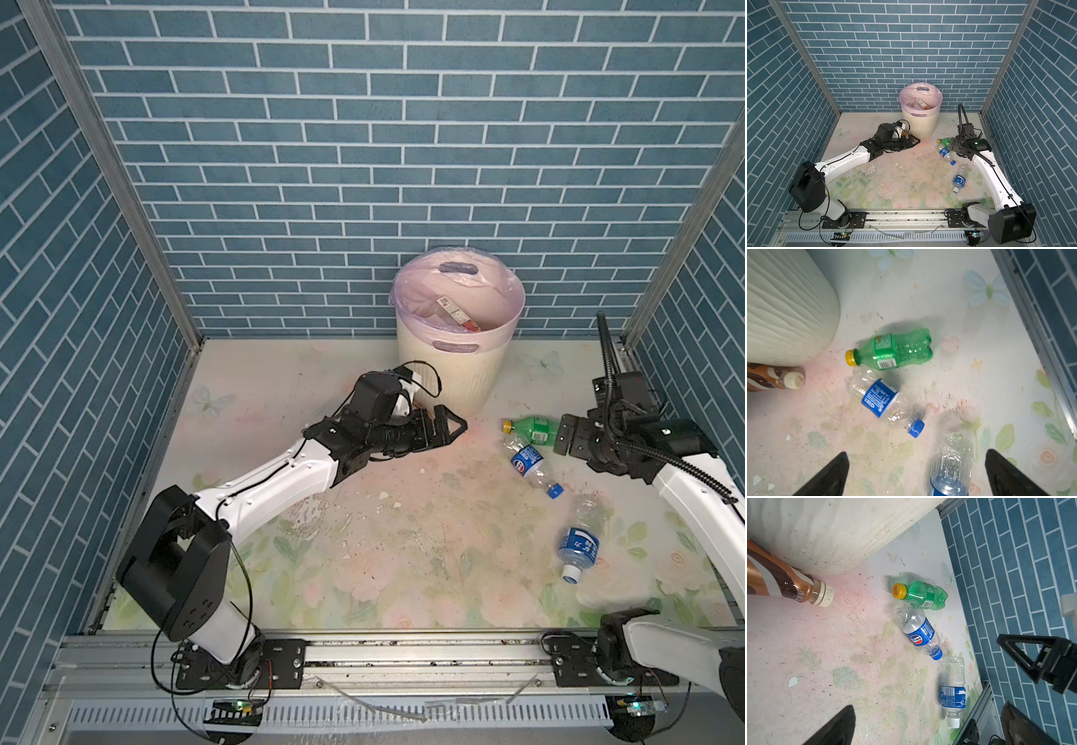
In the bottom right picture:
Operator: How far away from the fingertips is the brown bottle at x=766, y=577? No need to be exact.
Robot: Approx. 21cm
